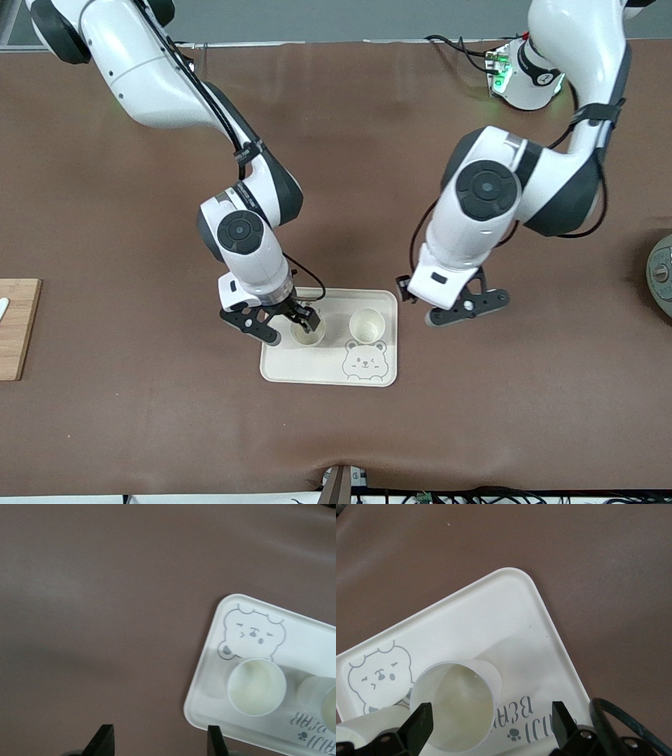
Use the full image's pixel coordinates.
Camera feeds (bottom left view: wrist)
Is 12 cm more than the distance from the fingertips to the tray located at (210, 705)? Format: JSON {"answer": false}
